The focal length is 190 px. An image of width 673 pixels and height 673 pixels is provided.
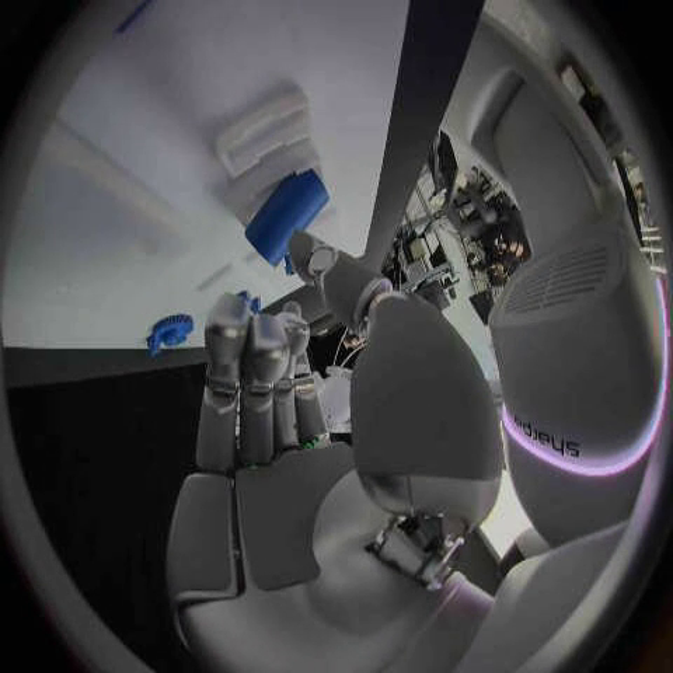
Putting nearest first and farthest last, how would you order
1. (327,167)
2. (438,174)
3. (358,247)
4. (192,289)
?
(327,167) → (192,289) → (358,247) → (438,174)

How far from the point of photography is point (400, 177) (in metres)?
0.18

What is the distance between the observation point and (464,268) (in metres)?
2.44

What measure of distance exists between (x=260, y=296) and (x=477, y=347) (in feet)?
11.07

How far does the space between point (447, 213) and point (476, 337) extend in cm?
170.2

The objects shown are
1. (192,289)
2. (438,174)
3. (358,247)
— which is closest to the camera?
(192,289)

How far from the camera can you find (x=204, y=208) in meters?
0.11

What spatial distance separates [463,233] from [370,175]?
234.5cm

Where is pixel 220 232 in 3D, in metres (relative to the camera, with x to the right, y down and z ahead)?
(-0.096, -0.072, 0.138)

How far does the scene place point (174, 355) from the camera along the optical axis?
32.3 cm

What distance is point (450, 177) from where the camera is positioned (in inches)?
36.63

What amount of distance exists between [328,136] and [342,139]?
13 mm

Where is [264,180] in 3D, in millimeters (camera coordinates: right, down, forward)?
(-49, -92, 116)

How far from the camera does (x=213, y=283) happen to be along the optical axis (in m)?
0.19

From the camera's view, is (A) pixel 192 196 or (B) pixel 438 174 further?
(B) pixel 438 174

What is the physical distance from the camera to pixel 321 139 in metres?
0.10

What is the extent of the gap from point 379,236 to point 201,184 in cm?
27.6

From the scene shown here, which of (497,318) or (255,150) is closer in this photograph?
(255,150)

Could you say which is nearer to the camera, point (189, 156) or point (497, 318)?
point (189, 156)

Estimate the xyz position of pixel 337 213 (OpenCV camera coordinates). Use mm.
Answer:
(7, -108, 193)

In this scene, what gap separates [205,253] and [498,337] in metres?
0.33

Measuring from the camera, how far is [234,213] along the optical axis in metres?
0.13

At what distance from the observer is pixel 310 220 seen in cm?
12.7
